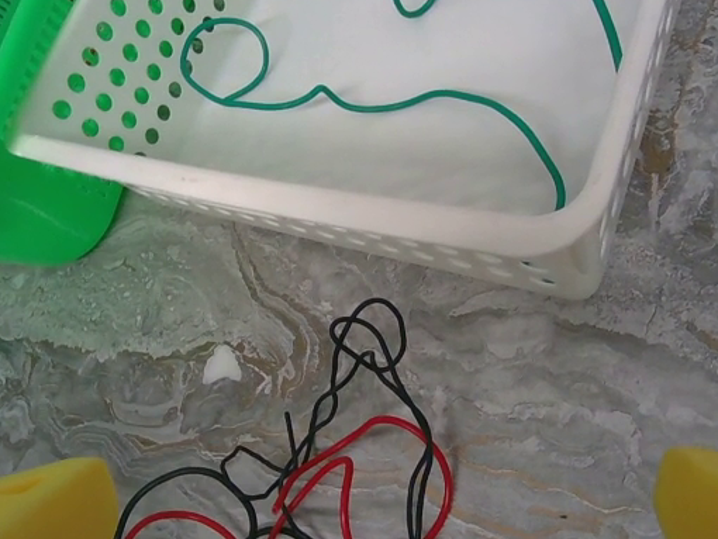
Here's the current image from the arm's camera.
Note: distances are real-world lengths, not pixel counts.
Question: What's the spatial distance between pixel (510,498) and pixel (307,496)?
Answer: 0.078 m

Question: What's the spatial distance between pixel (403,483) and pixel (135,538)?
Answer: 0.127 m

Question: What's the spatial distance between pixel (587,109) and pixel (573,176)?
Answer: 0.030 m

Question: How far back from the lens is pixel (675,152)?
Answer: 0.194 m

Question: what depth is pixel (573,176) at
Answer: 0.203 m

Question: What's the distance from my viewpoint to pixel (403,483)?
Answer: 0.196 m

